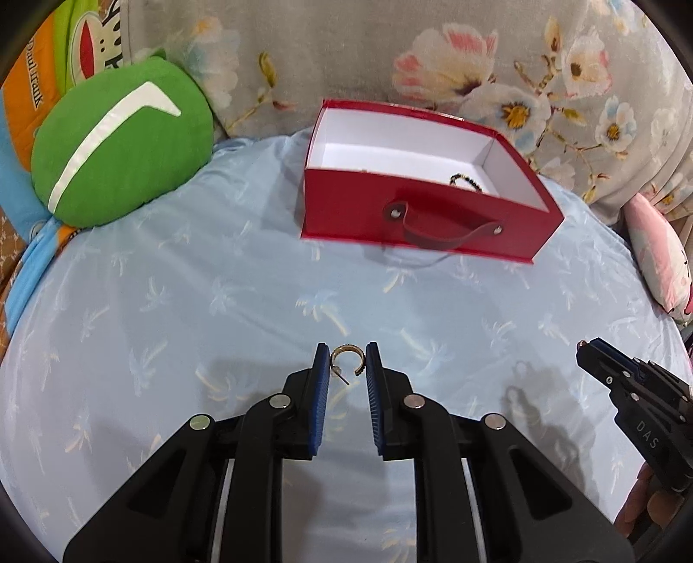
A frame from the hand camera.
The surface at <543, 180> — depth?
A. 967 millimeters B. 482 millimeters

B.

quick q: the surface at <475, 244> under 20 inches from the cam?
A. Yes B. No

A.

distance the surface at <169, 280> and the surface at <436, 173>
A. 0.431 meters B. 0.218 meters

A.

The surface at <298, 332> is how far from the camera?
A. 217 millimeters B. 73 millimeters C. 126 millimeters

A.

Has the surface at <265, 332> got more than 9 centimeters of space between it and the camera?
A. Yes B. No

A.

